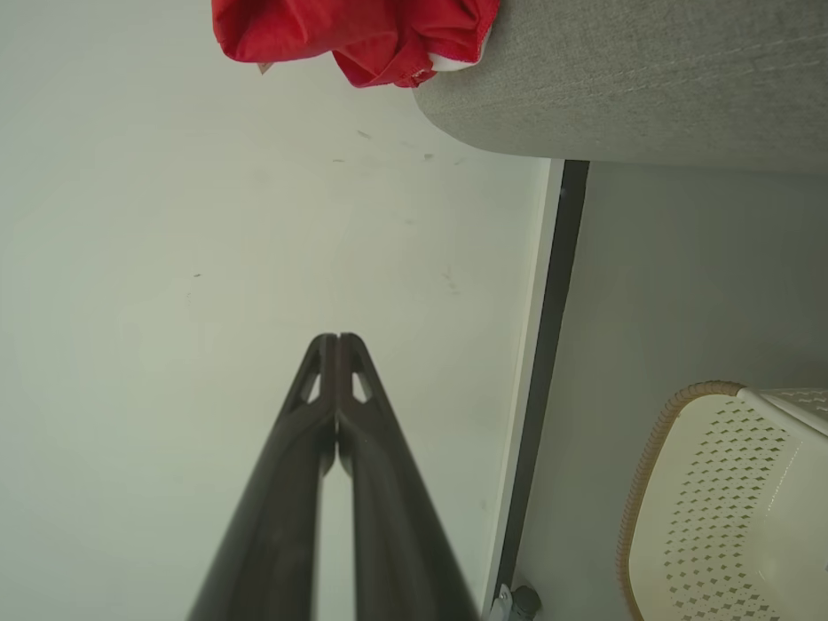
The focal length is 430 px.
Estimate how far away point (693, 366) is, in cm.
49.6
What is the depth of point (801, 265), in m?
0.373
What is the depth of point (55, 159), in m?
0.529
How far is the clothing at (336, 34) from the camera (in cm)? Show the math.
Real span ≈ 14.9 cm
Endpoints: (215, 34), (486, 34)
Apparent span = 486 - 215 = 271 px
Distance from the camera = focal length * real span / apparent span = 430 * 14.9 / 271 = 23.6 cm
